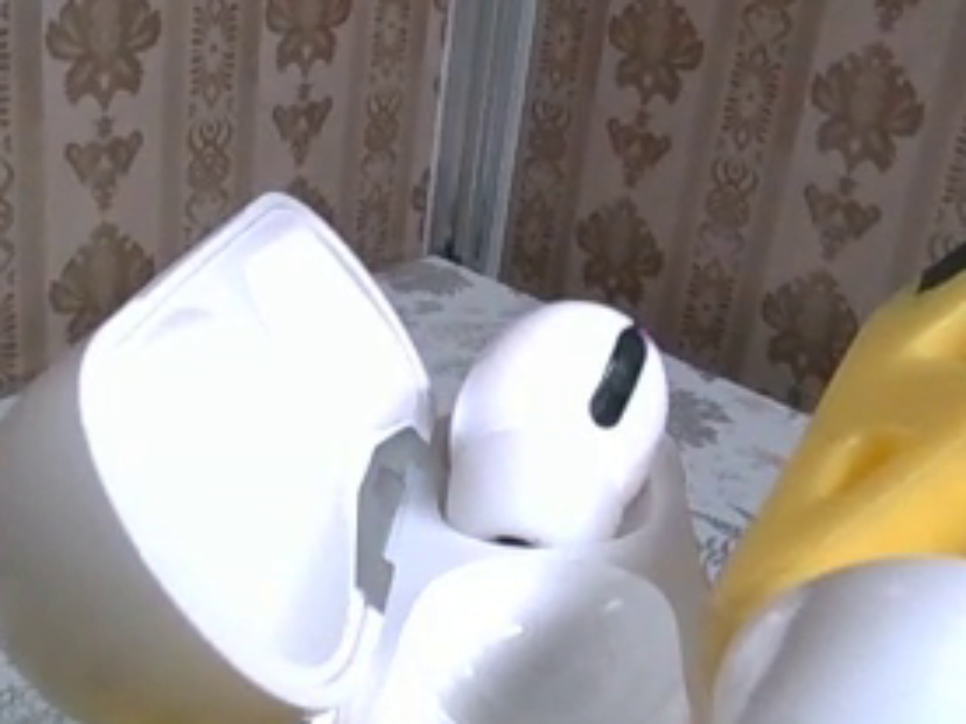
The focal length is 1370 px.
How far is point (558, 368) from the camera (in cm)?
9.7
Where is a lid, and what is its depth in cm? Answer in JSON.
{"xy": [169, 487], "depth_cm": 6.1}
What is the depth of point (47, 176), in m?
0.686
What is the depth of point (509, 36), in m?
0.883
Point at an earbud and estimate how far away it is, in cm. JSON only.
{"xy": [565, 407], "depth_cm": 9.4}
